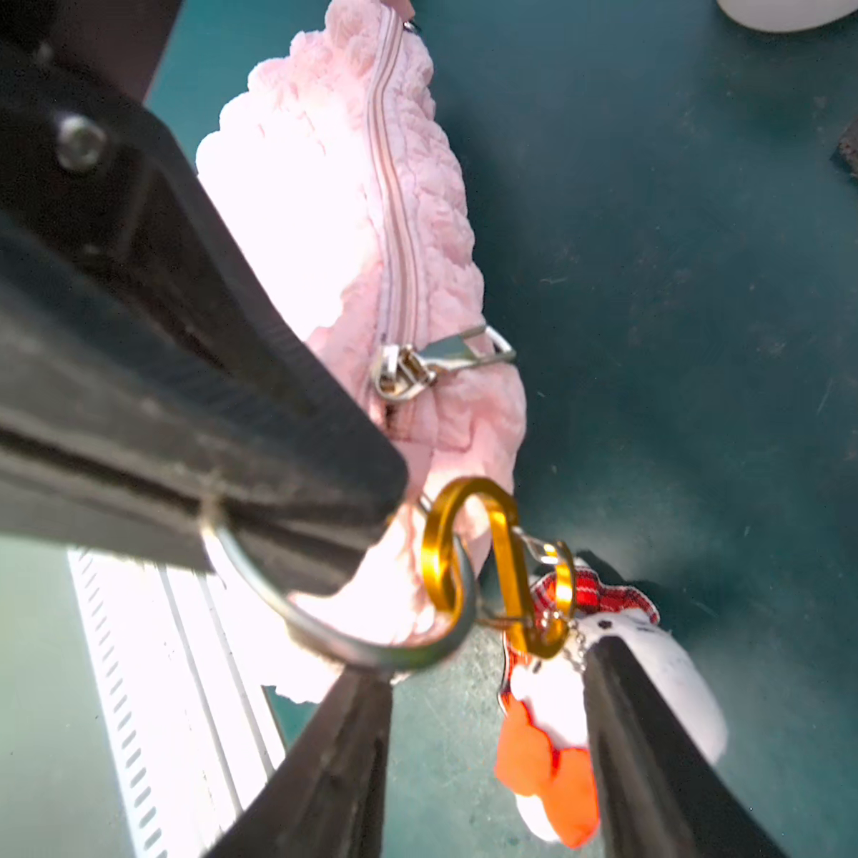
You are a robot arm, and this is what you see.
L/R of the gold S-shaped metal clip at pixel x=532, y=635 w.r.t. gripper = right
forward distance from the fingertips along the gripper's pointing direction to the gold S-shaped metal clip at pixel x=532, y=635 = 1.3 centimetres
